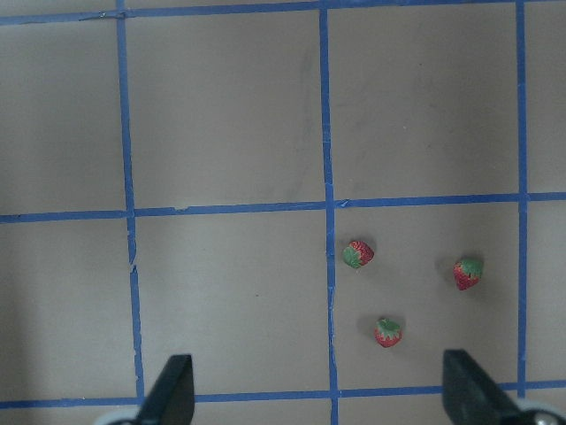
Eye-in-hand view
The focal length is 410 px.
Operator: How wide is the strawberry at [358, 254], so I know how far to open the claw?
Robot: About 0.029 m.
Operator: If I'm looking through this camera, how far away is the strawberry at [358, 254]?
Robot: Approximately 0.486 m.
